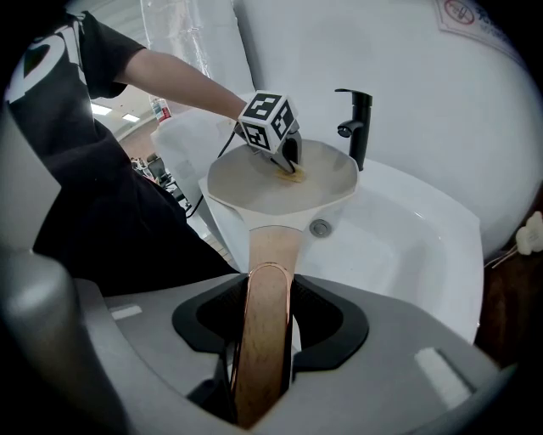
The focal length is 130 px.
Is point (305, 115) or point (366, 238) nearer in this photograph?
point (366, 238)

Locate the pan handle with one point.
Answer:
(273, 247)

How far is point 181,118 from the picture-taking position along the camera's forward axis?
33.9cm

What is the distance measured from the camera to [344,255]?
0.242 metres

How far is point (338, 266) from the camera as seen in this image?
23.6 cm

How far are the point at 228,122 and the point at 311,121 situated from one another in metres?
0.328

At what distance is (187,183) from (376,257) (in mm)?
649

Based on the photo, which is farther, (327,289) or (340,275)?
(340,275)

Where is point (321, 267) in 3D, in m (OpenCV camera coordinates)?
(0.105, 0.111, 0.249)

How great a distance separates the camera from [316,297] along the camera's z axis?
2.64 inches

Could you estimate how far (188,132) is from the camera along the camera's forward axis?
37.9 centimetres

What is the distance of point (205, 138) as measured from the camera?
42.4 centimetres

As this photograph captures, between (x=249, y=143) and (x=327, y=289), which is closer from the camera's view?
(x=327, y=289)

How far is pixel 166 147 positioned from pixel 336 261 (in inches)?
24.73

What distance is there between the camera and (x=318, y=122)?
0.385m

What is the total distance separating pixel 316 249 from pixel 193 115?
602mm

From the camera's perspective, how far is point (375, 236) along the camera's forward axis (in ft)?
0.752

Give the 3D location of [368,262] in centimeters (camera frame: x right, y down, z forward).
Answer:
(19.7, 9.7, 21.5)
